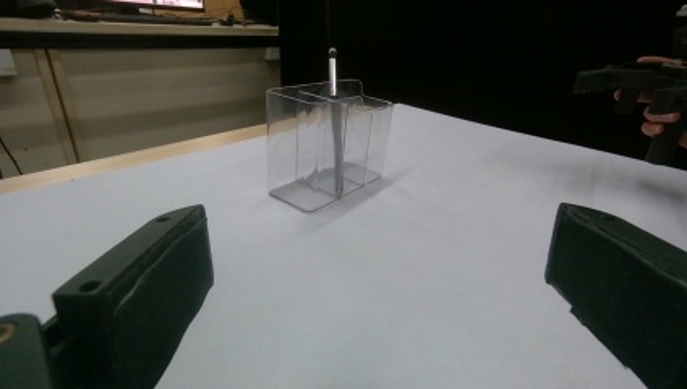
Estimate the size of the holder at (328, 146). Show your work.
True span ≈ 12.6 cm
Edge pixels: (328, 83), (330, 202)
Span in pixels = √((330 − 328)² + (202 − 83)²) = 119 px
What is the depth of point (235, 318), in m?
0.212
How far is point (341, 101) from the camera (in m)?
0.295
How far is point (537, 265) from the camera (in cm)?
28.7
